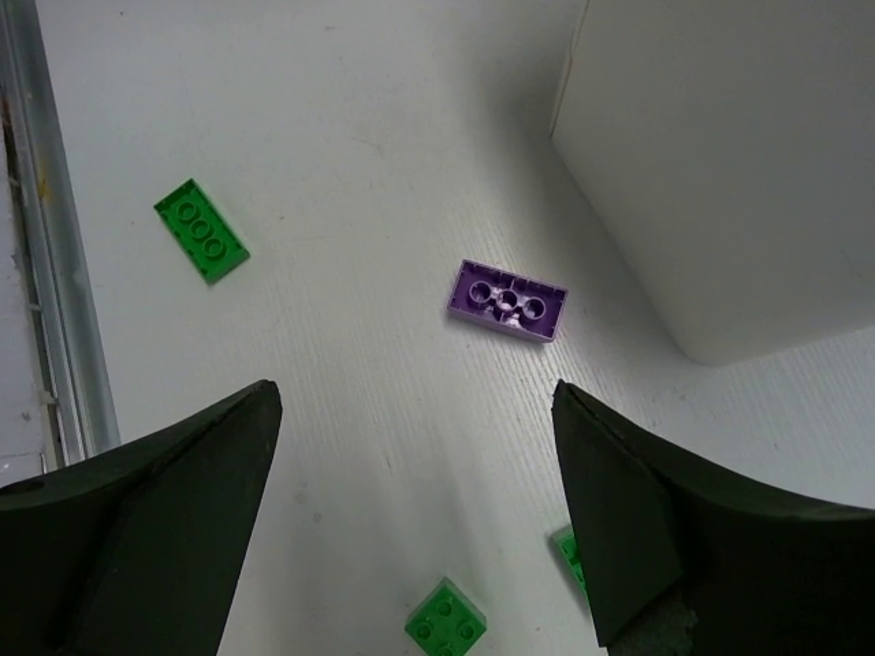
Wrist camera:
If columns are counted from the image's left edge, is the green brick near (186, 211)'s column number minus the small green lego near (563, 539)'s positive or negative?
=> Negative
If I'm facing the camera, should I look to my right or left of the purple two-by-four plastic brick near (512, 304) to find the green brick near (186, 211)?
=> Right
